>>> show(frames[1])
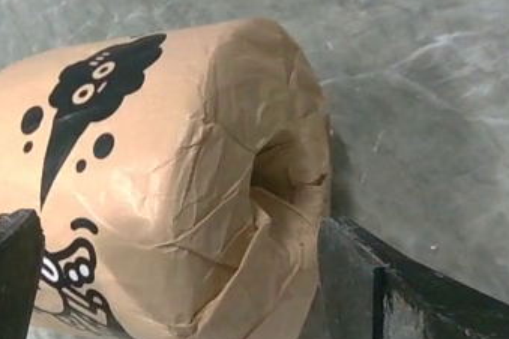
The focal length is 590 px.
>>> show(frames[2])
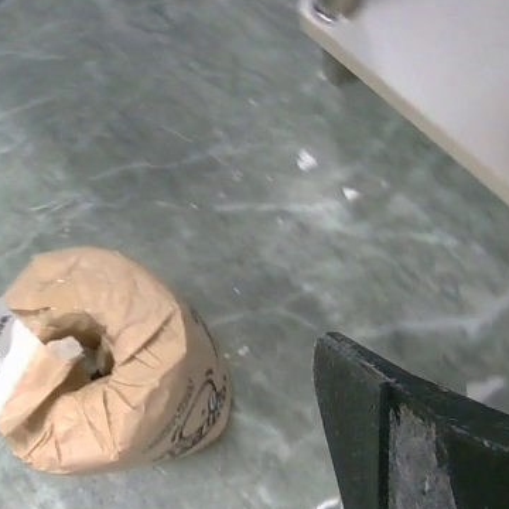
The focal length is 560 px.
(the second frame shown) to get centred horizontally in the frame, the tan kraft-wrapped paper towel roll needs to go right.
